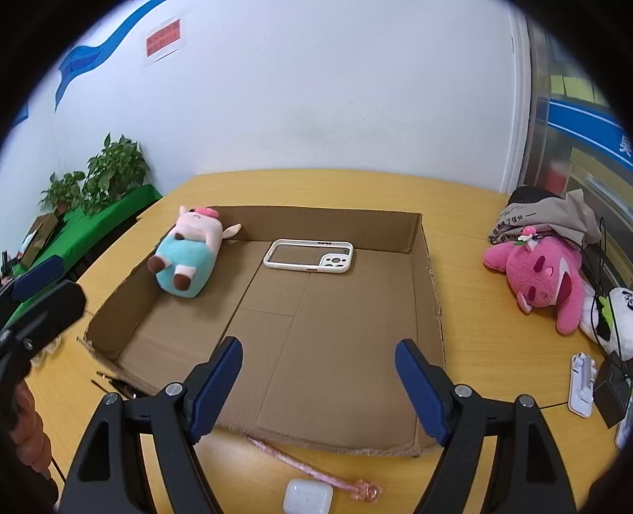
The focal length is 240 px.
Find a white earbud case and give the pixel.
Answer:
(308, 496)

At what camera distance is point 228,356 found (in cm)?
9.7

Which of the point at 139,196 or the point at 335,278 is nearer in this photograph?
the point at 335,278

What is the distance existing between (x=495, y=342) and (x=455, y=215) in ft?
1.276

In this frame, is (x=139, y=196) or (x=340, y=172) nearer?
(x=340, y=172)

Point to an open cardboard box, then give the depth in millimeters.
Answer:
(429, 276), 269 millimeters

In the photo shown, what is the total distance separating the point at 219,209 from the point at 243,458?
417 mm

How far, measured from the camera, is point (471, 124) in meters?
0.597

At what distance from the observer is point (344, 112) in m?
0.696

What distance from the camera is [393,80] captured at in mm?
580

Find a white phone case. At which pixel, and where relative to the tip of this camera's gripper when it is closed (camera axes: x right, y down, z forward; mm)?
(308,257), offset (-18, -64, 294)

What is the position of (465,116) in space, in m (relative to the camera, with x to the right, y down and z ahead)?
(0.502, -0.534, 0.585)

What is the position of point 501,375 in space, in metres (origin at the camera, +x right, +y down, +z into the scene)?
(0.241, 0.134, 0.233)

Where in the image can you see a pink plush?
(542,276)

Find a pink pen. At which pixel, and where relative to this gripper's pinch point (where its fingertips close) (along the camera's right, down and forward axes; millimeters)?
[305, 466], offset (-13, 153, 54)

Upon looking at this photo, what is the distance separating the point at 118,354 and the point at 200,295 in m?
0.180

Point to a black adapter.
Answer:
[613, 389]

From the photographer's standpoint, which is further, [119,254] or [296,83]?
[296,83]

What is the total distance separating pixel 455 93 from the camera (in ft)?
1.780

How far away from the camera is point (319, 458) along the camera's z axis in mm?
193

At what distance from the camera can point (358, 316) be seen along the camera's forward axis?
1.067 ft

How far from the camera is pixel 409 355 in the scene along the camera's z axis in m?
0.099

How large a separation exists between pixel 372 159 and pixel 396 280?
0.597 metres
